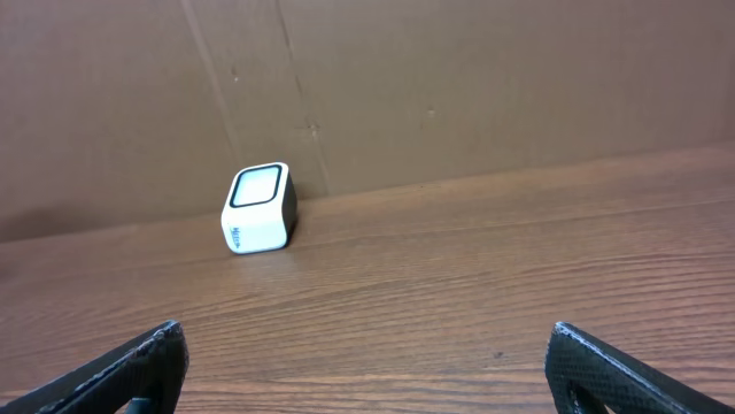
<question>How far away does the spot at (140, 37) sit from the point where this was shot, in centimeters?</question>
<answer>57.9 centimetres</answer>
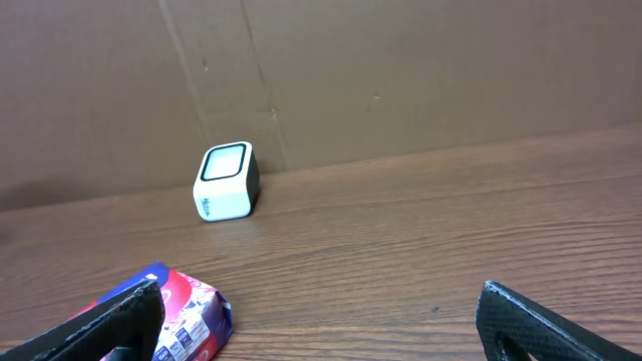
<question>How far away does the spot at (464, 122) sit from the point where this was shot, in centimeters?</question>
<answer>57.7 centimetres</answer>
